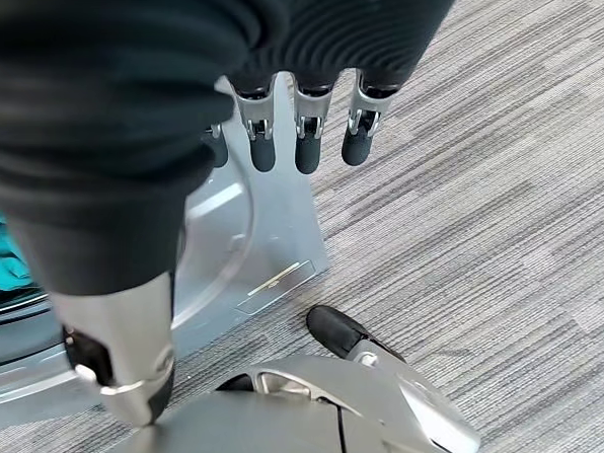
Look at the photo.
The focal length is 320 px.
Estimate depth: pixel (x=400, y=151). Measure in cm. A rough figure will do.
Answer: 66 centimetres.
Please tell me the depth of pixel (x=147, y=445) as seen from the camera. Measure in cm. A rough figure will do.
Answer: 9 centimetres.
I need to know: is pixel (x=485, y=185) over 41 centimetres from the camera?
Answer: Yes.
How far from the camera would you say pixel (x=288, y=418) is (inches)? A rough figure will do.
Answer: 3 inches.
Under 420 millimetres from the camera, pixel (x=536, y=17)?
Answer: No.
